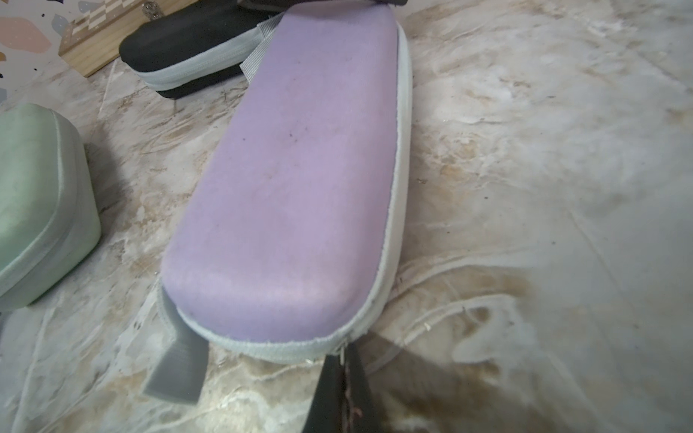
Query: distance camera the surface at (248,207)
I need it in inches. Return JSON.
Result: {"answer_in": 3.4}
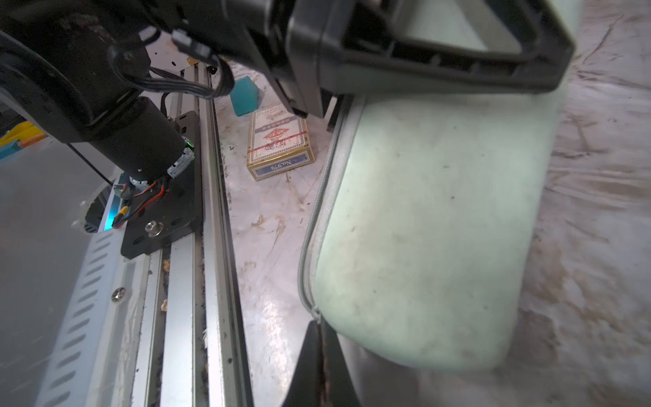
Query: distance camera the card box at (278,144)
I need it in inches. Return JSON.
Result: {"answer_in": 8.2}
